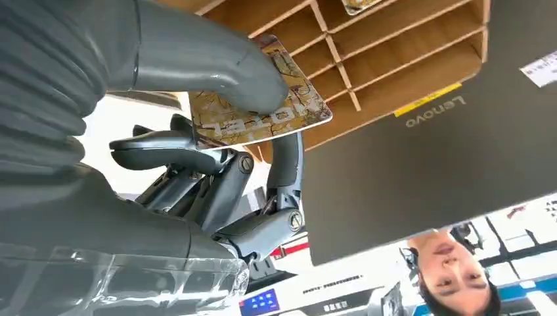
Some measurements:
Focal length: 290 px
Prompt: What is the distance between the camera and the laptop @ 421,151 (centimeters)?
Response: Approximately 29.9 cm.

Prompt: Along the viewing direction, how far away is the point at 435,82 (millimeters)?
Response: I'd estimate 227 mm.

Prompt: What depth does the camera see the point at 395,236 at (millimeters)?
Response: Around 276 mm.

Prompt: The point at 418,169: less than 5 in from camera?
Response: no

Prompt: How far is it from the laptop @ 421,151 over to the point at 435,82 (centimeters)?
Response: I'd say 9.3 cm.

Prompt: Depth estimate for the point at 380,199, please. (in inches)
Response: Somewhere near 11.8 in.

